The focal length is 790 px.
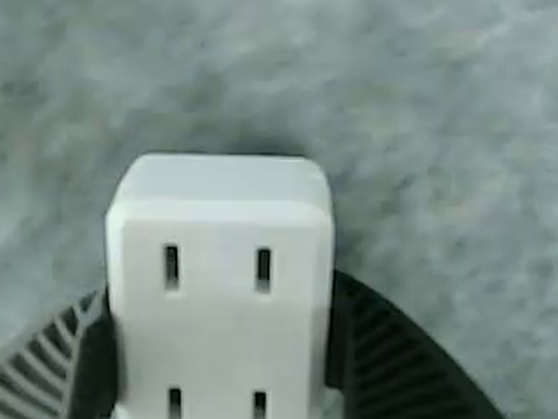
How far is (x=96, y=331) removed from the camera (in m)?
0.111

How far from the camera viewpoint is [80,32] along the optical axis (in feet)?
0.411

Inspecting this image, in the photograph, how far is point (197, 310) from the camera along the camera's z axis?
0.369ft

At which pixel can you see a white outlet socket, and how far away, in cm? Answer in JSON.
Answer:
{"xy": [219, 247], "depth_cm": 10.8}

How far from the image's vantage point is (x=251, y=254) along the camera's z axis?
0.108 metres

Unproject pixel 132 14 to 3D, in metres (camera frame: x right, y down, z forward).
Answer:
(-0.023, -0.031, 0.124)

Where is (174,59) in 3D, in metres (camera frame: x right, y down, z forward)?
(-0.017, -0.024, 0.126)

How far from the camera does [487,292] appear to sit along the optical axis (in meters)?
0.138

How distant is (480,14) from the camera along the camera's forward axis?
120mm

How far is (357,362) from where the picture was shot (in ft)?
0.349

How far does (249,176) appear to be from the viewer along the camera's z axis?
11.2 centimetres

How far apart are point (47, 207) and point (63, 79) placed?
0.95 inches

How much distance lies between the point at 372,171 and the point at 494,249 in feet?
0.079

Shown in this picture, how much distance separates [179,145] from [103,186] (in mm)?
16

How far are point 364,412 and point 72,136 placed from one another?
0.224 ft
